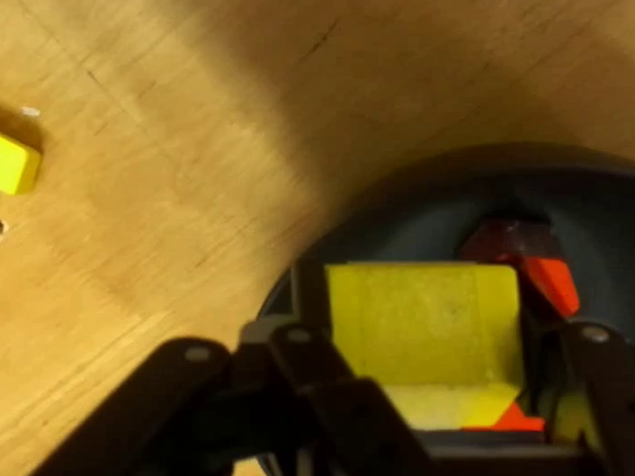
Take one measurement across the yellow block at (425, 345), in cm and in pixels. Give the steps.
Real span ~ 3.7 cm
Edge pixels: (422, 264), (429, 428)
Span in the image = sqrt((429 - 422)**2 + (428 - 264)**2) = 164 px
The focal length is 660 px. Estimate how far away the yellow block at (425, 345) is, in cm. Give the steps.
Distance = focal length * real span / span in the image = 660 * 3.7 / 164 = 14.9 cm
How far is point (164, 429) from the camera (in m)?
0.10
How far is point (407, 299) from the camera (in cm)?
14.6
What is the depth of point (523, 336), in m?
0.14
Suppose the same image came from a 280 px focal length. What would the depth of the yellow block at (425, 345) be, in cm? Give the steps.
Distance = focal length * real span / span in the image = 280 * 3.7 / 164 = 6.3 cm
